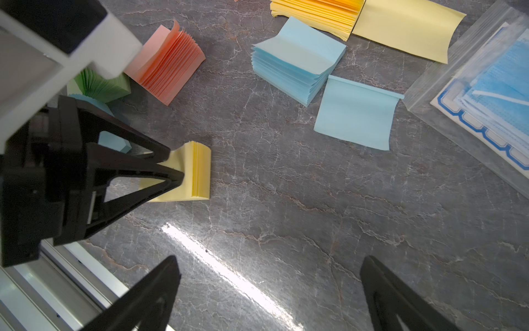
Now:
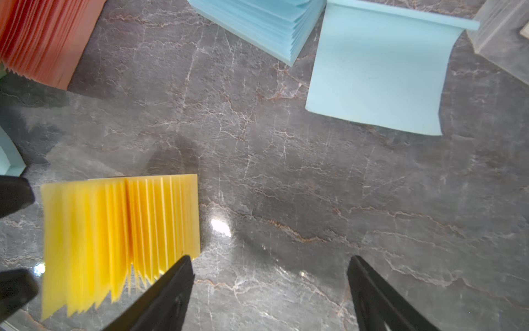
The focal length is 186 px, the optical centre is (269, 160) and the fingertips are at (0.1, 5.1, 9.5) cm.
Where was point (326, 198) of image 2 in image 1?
[323, 183]
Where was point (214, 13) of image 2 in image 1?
[265, 74]
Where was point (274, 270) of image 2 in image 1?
[287, 228]
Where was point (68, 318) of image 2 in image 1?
[135, 256]
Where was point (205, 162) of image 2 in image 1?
[249, 156]
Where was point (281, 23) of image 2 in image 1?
[304, 85]
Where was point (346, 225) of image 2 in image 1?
[335, 201]
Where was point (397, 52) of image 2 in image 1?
[365, 106]
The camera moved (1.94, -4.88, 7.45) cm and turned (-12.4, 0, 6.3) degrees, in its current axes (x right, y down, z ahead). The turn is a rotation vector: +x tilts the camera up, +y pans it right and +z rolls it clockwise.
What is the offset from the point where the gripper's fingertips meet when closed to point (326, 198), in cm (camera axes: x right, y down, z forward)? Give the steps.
In image 1: (323, 183)
Lens distortion: small
Corrected for the turn = (323, 183) rotated by (12.4, 0, -6.3) degrees = (323, 137)
Shift in y = 137 - 198 = -61 px
Pixels from centre = 137 - 160 = -23 px
Depth = (focal length * move down - pixels from centre * move ahead) / shift = (186 * (-4.88) - (-23) * 7.45) / (-61) = (-907.68 - (-171.35)) / (-61) = -736.33 / (-61) = 12.1 cm
Right of the camera ~ 3.7 cm
Down from the camera ~ 2.3 cm
From the fingertips = (right, down, depth) - fingertips = (3.7, 2.3, 12.1) - (0.1, 5.1, 9.5) = (3.6, -2.8, 2.6) cm
Would closing now pinch that exact spot? no
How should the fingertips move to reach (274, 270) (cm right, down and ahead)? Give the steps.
In image 1: (287, 228)
Lens distortion: small
Corrected for the turn = (287, 228) rotated by (12.4, 0, -6.3) degrees = (291, 183)
Shift in y = 183 - 270 = -87 px
Pixels from centre = 183 - 160 = 23 px
Depth = (focal length * move down - pixels from centre * move ahead) / shift = (186 * (-4.88) - 23 * 7.45) / (-87) = (-907.68 - 171.35) / (-87) = -1079.03 / (-87) = 12.4 cm
Right of the camera ~ 0.3 cm
Down from the camera ~ 6.8 cm
From the fingertips = (right, down, depth) - fingertips = (0.3, 6.8, 12.4) - (0.1, 5.1, 9.5) = (0.2, 1.7, 2.9) cm
Would closing now pinch that exact spot? no
